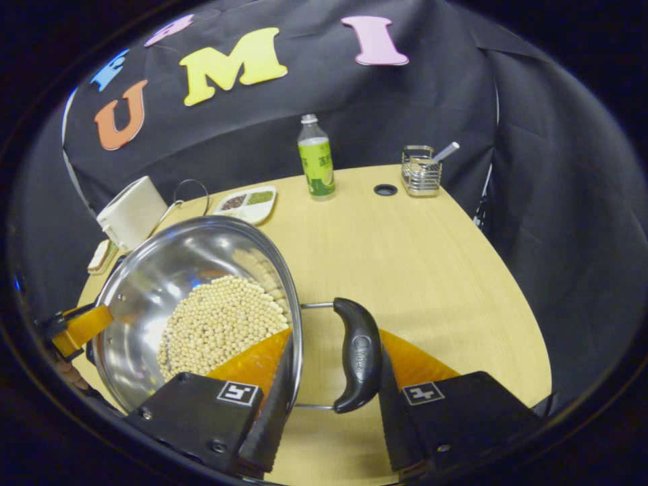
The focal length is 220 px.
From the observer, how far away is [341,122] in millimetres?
576

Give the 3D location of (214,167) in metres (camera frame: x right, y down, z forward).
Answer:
(-0.373, -0.296, 0.634)

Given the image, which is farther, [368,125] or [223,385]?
[368,125]

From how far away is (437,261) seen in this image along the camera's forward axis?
30.8 centimetres

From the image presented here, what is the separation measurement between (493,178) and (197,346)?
1.02 meters

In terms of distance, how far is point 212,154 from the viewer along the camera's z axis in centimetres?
60.2

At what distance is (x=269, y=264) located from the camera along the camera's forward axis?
0.604 feet

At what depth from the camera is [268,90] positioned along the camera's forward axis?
484 mm

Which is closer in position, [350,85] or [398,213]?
[398,213]

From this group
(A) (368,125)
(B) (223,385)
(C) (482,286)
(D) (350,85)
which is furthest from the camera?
(A) (368,125)

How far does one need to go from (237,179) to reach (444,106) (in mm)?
771

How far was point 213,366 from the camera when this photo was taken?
0.16 m

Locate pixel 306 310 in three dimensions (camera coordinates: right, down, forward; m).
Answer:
(-0.025, 0.103, 0.280)

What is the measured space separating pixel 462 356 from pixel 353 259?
0.759ft

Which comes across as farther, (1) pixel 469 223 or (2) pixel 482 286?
(1) pixel 469 223

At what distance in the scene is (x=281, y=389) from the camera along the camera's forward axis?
74mm

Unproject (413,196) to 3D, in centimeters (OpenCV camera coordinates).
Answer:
(19.8, -11.8, 44.5)

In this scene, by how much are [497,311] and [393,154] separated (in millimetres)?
628

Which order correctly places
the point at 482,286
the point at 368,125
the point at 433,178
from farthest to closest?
the point at 368,125
the point at 433,178
the point at 482,286

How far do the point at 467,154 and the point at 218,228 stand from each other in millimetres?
849

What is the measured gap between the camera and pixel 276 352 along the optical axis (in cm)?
10.5

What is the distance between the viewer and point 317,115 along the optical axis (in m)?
0.56

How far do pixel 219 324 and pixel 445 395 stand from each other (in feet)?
0.71
